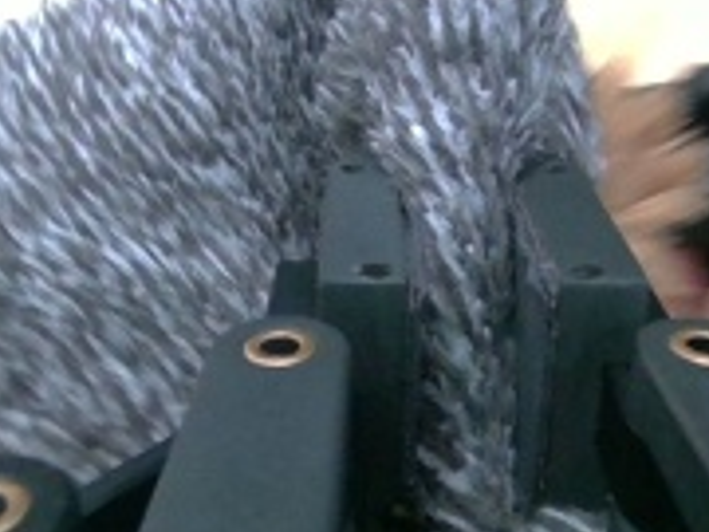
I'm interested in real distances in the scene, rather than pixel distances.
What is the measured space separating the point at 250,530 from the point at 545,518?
1.62 inches

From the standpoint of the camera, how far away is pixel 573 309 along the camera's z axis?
83 millimetres

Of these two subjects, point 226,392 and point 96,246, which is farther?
point 96,246

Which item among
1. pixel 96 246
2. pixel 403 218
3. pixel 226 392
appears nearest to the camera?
pixel 226 392

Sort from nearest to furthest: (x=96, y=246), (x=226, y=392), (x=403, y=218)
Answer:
1. (x=226, y=392)
2. (x=403, y=218)
3. (x=96, y=246)

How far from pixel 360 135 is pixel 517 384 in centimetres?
4.2

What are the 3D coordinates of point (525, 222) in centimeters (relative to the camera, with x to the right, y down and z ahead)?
(1.9, -0.5, 9.5)

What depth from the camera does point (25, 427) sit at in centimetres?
13.7

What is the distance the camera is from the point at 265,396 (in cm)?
7.2

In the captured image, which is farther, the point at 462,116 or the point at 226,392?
the point at 462,116

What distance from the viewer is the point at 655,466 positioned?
0.076 metres

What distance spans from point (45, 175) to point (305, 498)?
12.2cm

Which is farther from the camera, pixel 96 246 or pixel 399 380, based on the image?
pixel 96 246

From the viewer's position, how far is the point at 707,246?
161 mm

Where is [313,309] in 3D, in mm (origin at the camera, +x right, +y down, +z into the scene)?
(-4, 5, 94)

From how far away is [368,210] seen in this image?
0.097m

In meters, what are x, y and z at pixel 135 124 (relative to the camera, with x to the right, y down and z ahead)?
(-0.041, -0.027, 0.163)

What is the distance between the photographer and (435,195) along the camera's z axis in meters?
0.100

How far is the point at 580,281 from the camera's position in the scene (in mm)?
82

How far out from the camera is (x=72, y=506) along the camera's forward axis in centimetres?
6.4

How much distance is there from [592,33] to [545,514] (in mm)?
260

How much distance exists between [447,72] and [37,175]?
0.303 feet
